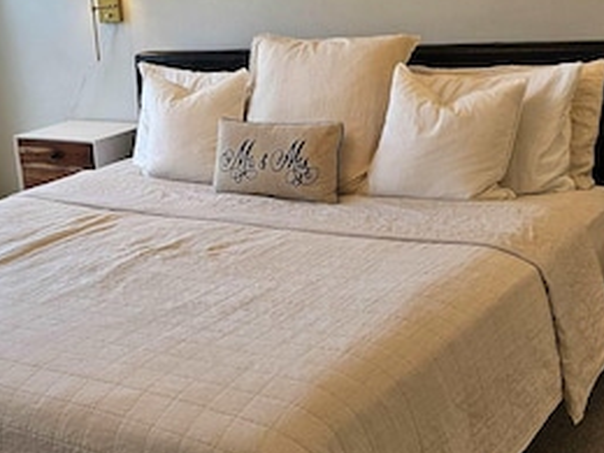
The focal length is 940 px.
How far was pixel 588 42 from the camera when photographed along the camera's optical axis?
10.6 ft

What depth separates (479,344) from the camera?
2.14 meters

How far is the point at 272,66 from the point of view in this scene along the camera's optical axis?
11.2ft

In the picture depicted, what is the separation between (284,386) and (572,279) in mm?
1187

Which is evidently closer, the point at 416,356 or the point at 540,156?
the point at 416,356

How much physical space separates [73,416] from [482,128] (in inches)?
66.2

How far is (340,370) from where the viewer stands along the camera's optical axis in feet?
5.92

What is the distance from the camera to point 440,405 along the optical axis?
6.45 feet

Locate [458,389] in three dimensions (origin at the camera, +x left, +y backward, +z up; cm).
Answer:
(-31, -204, -33)

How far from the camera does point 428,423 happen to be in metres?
1.92

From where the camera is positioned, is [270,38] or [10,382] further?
[270,38]

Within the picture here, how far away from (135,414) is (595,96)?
2.01 meters

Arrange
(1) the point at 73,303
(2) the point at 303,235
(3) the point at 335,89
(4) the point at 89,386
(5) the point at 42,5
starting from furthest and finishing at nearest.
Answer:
(5) the point at 42,5
(3) the point at 335,89
(2) the point at 303,235
(1) the point at 73,303
(4) the point at 89,386

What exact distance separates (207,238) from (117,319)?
663 millimetres

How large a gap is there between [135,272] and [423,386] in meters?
0.86

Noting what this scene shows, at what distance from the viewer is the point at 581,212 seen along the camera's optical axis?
2.90 meters

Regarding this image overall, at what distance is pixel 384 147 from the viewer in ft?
10.1

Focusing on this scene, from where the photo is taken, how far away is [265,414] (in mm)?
1648

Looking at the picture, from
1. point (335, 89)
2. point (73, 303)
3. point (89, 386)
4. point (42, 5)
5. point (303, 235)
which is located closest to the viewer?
point (89, 386)

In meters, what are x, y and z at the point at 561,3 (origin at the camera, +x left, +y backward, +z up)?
(-0.86, -3.37, 0.76)

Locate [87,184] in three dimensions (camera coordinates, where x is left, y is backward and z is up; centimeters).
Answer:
(80, -342, 15)

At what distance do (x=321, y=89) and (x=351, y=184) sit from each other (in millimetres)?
353

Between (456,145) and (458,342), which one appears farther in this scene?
(456,145)
